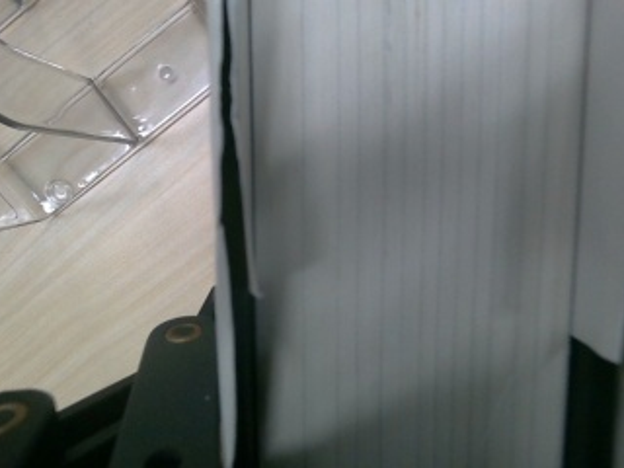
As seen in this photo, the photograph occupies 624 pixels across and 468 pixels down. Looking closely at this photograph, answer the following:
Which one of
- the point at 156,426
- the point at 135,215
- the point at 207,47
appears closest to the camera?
the point at 156,426

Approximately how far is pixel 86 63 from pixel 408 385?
0.28 metres

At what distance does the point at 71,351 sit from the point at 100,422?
26.5cm

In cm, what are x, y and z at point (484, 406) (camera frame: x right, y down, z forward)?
(2.6, 2.6, 6.3)

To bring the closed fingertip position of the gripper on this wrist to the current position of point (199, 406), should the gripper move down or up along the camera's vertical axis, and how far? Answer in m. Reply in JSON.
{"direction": "down", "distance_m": 0.017}

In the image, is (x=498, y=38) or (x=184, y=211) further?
(x=184, y=211)

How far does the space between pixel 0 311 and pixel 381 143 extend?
317 mm

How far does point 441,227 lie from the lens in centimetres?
6.0

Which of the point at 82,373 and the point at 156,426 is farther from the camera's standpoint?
the point at 82,373

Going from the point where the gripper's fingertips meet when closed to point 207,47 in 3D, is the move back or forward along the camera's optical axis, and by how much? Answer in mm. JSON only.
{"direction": "forward", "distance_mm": 142}

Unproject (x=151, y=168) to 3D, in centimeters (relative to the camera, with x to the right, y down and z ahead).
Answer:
(-10.2, -4.1, 27.0)

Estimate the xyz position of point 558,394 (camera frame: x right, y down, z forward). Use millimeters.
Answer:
(37, 24, 62)

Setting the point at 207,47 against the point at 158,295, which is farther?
the point at 158,295

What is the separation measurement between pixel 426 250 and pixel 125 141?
0.25 metres

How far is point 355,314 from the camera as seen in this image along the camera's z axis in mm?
62

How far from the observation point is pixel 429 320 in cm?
6.2

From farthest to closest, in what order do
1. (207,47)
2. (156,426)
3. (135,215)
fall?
1. (135,215)
2. (207,47)
3. (156,426)

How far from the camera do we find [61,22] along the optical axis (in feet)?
0.82

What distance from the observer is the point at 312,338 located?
62 mm

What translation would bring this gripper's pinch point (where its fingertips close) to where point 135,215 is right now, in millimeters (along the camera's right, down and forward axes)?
(-126, -20, 163)

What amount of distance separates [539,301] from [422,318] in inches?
0.68

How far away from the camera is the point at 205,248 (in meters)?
0.28

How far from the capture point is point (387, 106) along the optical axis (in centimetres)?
5.8

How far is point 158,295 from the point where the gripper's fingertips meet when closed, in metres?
0.21

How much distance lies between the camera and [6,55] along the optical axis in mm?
254

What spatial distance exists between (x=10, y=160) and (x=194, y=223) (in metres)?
0.12

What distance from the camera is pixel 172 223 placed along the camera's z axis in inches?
10.93
